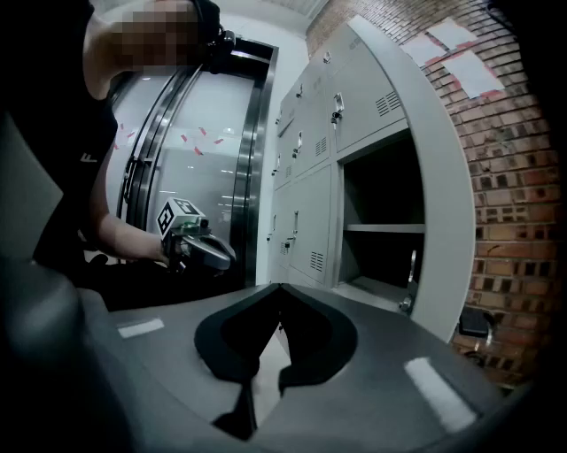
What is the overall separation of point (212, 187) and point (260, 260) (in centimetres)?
70.0

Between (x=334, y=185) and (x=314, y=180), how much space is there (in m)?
0.119

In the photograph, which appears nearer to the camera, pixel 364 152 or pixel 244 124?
pixel 364 152

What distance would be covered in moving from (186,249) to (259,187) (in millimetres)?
789

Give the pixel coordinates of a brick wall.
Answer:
(515, 176)

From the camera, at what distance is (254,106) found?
108.3cm

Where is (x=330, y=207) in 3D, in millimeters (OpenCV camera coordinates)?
(160, -57, 439)

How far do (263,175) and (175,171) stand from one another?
2.420 ft

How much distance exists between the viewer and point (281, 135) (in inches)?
35.53

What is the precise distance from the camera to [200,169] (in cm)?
95.1

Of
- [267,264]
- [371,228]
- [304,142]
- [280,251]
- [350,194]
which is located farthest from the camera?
[267,264]

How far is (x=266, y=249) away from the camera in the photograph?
0.943 metres

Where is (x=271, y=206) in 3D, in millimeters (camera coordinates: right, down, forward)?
(-89, -128, 962)

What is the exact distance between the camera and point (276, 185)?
904 mm

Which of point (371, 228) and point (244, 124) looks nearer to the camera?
point (371, 228)

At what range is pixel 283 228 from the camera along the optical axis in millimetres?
752

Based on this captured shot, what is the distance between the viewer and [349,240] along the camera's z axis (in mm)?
434

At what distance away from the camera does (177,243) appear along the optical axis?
21.7 centimetres

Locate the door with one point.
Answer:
(366, 99)
